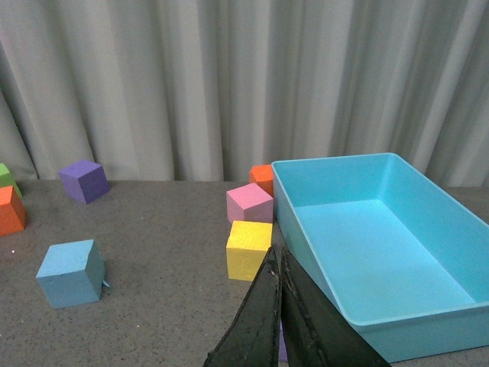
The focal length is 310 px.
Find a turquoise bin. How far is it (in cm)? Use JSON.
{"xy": [412, 336], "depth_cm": 29.8}
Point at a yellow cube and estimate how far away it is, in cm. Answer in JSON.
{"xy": [249, 248], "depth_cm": 39.8}
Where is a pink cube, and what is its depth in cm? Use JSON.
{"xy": [249, 202], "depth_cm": 49.8}
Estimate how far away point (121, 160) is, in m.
0.68
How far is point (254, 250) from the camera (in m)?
0.40
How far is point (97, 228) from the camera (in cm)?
54.2
